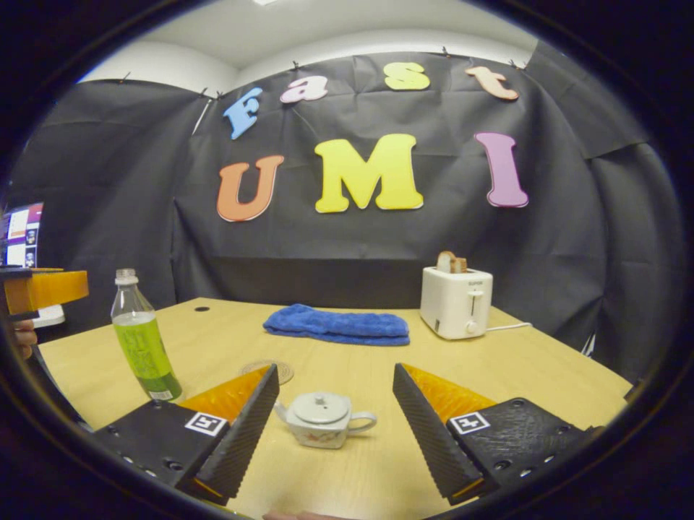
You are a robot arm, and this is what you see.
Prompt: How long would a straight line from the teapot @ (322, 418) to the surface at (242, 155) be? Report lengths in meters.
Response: 1.062 meters.

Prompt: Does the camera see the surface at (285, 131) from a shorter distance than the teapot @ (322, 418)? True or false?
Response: False.

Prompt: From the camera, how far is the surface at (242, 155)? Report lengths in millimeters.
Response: 844 millimeters.

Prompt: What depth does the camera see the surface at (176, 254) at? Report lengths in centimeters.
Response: 83.2 centimeters.

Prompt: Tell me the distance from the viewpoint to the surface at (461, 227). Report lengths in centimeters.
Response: 64.1 centimeters.

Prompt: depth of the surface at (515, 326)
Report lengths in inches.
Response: 18.3 inches.

